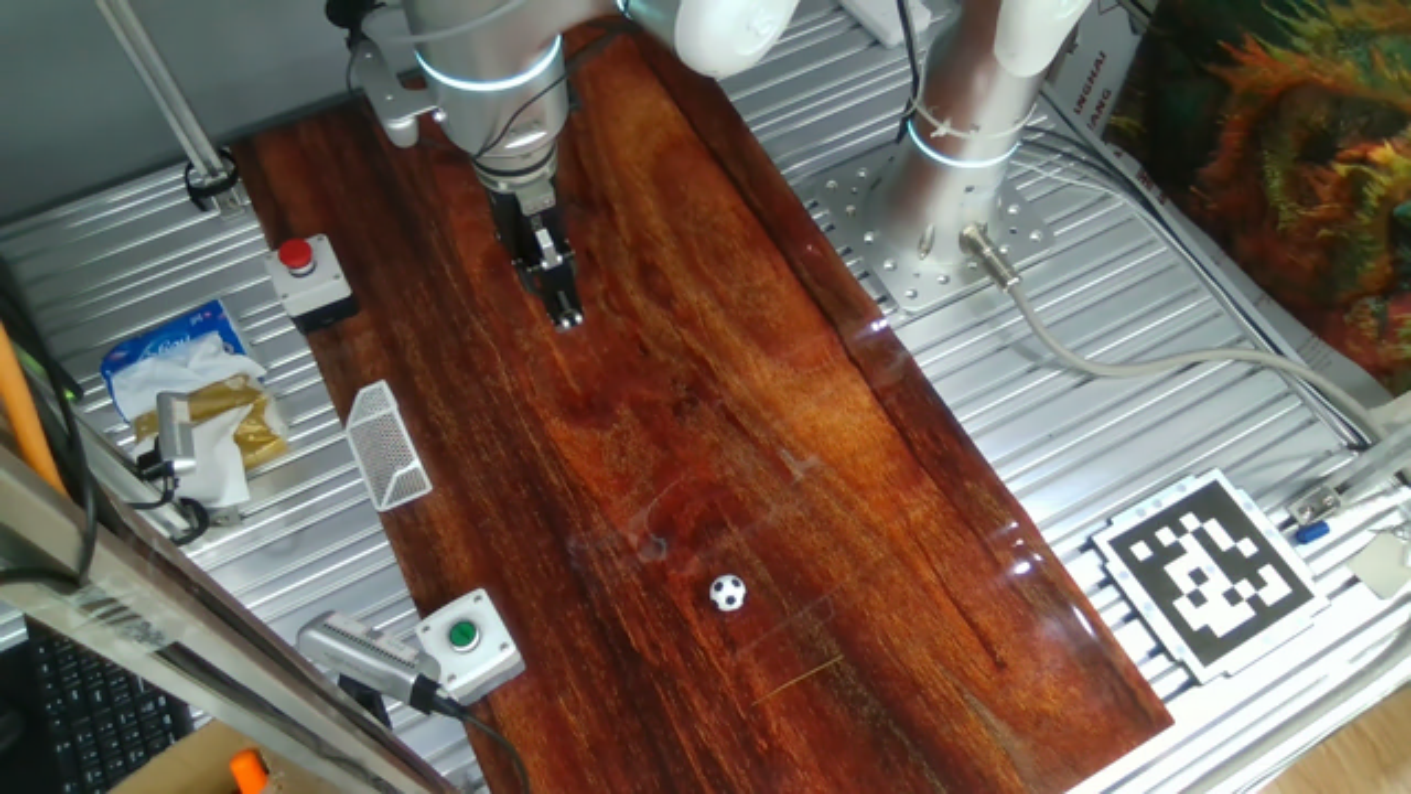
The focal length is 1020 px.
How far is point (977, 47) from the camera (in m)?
0.958
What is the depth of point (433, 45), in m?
0.658
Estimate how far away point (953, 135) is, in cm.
105.5
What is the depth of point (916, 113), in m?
1.082
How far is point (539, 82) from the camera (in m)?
0.702
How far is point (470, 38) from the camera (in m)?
0.645
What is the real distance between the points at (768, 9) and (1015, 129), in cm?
50.7
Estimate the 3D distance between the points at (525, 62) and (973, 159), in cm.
57.0
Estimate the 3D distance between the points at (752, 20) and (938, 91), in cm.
44.9
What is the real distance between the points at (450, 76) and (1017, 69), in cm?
55.8
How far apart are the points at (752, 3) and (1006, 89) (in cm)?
45.7
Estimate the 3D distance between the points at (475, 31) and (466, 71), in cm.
3.6
